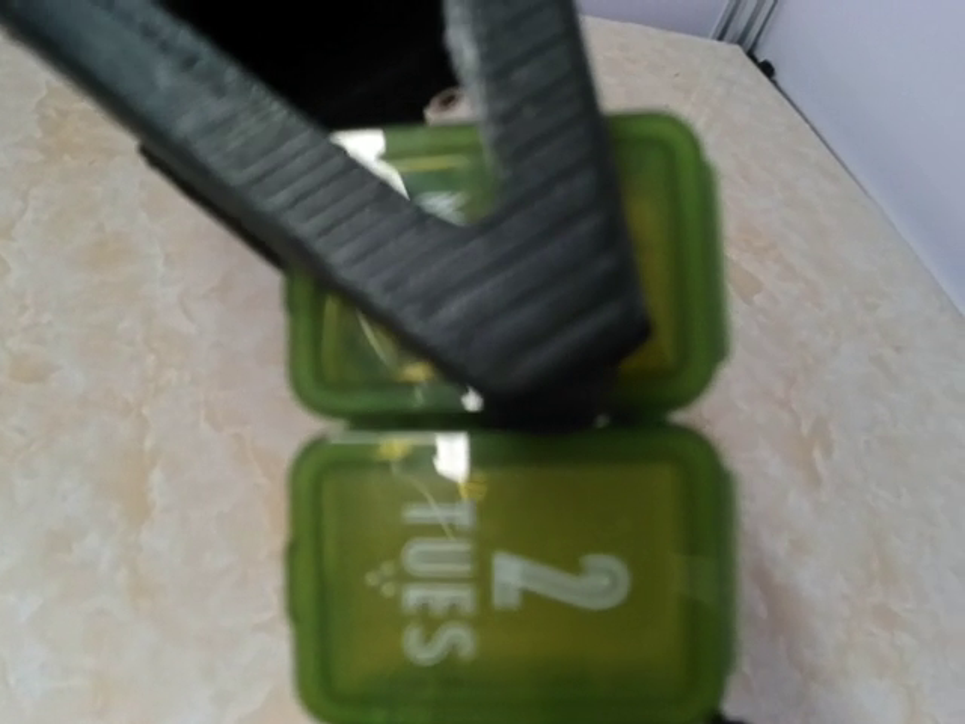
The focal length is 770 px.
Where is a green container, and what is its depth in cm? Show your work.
Location: (484, 576)
Edges: (288, 575), (733, 575)
Size in the image = 733 − 288 = 445 px
Physical size ≈ 3.9 cm
Depth = focal length × physical size ÷ size in the image = 770 × 3.9 ÷ 445 = 6.7 cm
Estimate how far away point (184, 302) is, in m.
0.321
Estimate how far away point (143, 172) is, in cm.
36.6
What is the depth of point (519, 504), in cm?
6.3
